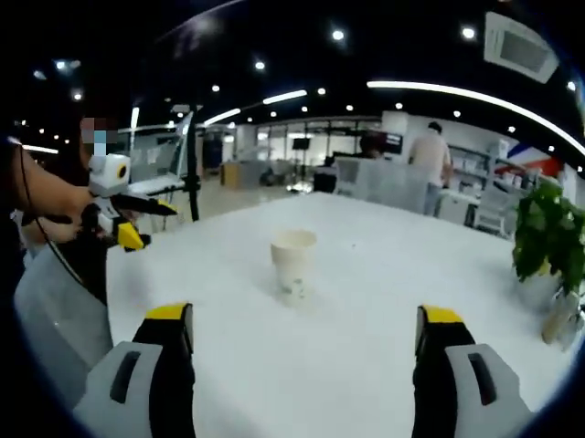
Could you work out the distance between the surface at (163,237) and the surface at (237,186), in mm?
Estimated: 4917 mm.
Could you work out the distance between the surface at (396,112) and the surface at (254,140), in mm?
Estimated: 4170 mm.
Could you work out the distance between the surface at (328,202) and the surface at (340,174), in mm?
Estimated: 1355 mm.
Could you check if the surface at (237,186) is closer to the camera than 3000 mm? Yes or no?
No
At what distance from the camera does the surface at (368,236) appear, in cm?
59.3 cm.
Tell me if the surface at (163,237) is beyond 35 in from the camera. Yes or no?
No
